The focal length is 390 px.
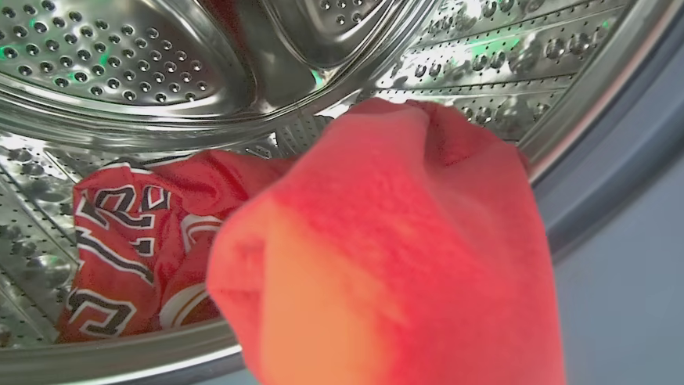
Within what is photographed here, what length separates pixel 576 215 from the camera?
5.38 inches

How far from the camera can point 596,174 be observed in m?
0.133

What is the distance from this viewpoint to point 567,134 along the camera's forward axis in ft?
0.499

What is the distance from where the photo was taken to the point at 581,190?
138 mm

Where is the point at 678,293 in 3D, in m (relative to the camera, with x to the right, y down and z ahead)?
(0.099, 0.030, 0.099)

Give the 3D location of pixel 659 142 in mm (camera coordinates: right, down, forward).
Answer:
(104, -17, 114)

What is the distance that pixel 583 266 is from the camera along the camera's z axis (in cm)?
12.8

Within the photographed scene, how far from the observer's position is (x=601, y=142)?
135 mm

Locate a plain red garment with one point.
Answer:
(396, 289)

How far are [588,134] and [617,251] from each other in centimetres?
4.8

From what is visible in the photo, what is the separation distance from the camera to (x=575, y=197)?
139 mm

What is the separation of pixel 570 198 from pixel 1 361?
22.1 centimetres

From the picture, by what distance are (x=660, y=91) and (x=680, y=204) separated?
40 millimetres

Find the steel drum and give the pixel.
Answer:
[51,30]

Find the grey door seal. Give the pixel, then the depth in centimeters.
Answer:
(661, 124), 11.4 centimeters

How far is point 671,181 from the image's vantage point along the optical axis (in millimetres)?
109
